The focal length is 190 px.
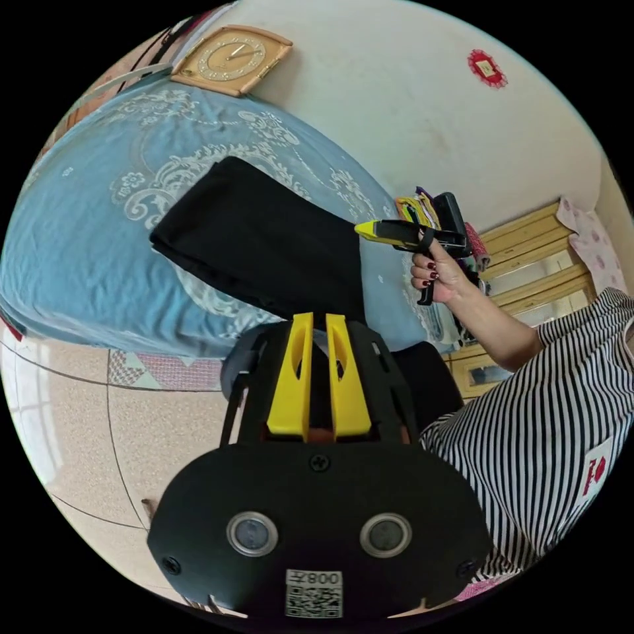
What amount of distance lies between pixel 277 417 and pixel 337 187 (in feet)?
2.36

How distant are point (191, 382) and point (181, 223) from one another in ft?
2.22

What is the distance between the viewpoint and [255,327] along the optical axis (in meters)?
0.26

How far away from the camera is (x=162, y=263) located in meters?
0.17

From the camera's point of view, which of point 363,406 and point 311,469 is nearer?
point 311,469

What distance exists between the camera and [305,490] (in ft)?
0.13

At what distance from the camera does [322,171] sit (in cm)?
52.9

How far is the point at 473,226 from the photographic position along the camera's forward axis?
1.28 meters

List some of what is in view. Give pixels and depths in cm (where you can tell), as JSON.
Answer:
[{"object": "black pants", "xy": [257, 241], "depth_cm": 25.5}, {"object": "gold clock", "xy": [231, 59]}, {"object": "blue patterned bedspread", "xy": [79, 218]}]

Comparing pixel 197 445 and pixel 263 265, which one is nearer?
pixel 263 265

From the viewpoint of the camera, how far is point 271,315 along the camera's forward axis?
0.26 metres

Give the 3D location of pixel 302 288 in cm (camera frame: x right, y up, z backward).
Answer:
(-2.8, 5.5, -29.5)

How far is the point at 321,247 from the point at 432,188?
1.31 metres

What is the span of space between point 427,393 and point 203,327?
627 mm

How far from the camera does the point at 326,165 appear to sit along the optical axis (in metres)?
0.57

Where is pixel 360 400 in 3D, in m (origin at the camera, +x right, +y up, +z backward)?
(0.017, -0.031, -0.071)

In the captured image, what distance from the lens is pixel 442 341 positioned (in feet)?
2.51

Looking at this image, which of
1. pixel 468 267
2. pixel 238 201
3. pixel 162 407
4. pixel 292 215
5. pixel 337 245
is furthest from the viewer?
pixel 468 267
